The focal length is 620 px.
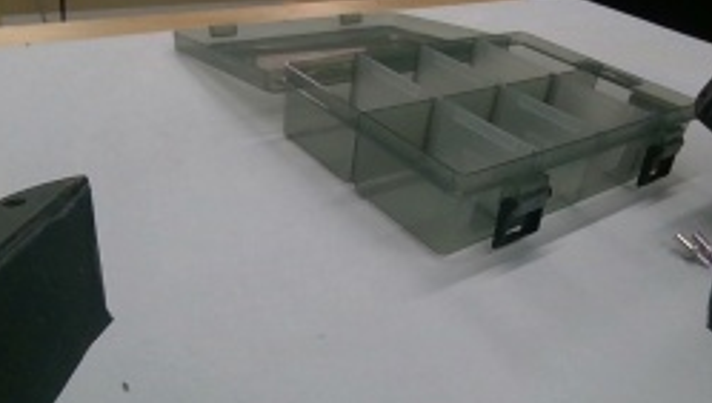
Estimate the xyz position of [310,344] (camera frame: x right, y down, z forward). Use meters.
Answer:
(-0.016, 0.050, 0.216)

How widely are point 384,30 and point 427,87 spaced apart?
0.554 feet

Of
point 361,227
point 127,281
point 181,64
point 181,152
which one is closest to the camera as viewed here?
point 127,281

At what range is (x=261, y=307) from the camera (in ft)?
0.75

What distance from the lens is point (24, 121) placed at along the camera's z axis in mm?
318

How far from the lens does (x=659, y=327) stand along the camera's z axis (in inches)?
9.85

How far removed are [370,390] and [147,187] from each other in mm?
145

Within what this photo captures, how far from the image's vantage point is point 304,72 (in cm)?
33.0

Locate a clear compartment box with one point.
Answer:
[478, 124]

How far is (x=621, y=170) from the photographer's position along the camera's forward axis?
0.33 m

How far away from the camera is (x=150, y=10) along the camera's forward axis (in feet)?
5.43

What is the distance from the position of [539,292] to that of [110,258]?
172mm

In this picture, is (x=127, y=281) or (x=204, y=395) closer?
(x=204, y=395)

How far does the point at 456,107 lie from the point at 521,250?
75mm

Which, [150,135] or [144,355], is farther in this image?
[150,135]

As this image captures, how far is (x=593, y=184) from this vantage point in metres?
0.32

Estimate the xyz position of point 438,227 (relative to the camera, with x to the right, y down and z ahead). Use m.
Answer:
(0.034, 0.011, 0.260)

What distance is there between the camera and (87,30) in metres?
0.50
